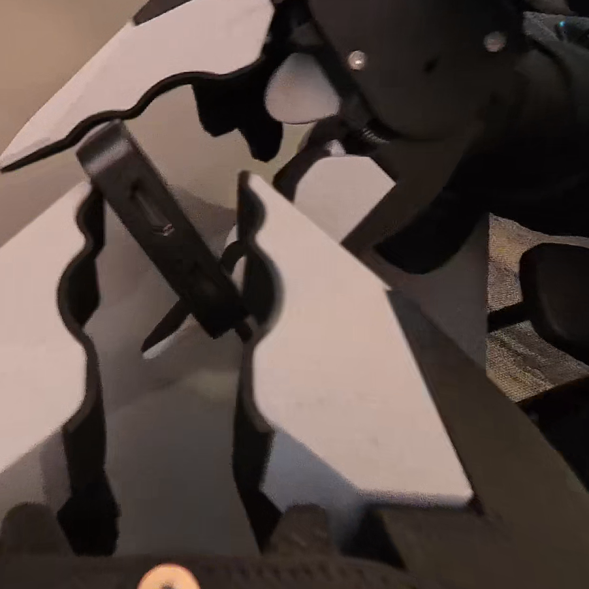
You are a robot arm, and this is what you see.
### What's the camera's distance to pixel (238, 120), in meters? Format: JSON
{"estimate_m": 0.204}

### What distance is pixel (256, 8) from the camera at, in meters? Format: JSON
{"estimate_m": 0.152}

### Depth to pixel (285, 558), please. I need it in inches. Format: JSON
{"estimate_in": 2.3}

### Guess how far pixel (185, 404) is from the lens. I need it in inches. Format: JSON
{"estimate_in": 9.6}

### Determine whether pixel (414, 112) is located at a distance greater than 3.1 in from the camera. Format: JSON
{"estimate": true}

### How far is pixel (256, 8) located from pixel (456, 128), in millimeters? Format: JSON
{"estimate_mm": 73}

